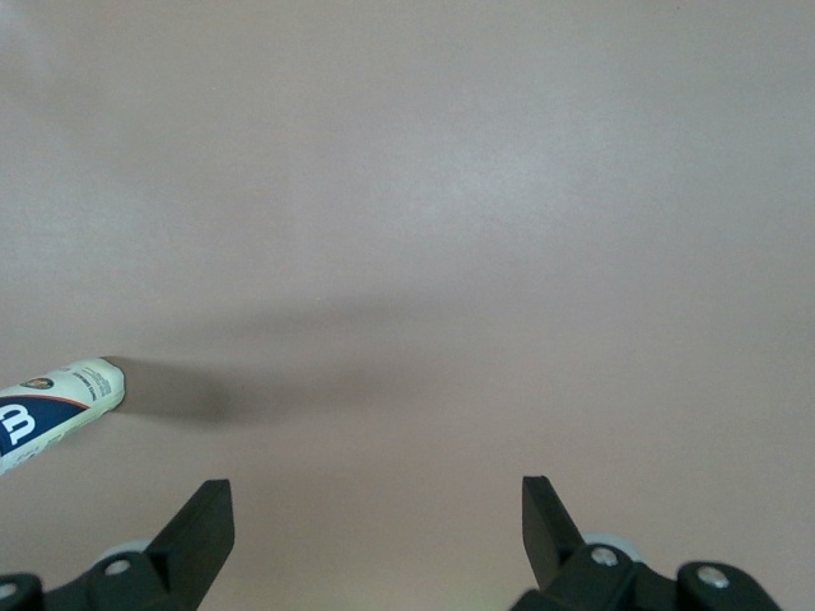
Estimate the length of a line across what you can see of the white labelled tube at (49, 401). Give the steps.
True span ≈ 6.8 cm
Opposite edges: (35, 378), (68, 434)
Span in pixels = √((68 - 35)² + (434 - 378)²) = 65 px
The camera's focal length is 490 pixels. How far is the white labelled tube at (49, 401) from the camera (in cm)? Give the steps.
Distance = focal length · true span / span in pixels = 490 · 6.8 / 65 = 51.3 cm
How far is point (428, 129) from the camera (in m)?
0.58
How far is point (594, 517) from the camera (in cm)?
65.7
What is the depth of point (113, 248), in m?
0.60
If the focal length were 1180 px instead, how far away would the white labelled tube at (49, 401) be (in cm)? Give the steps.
Distance = focal length · true span / span in pixels = 1180 · 6.8 / 65 = 123.4 cm
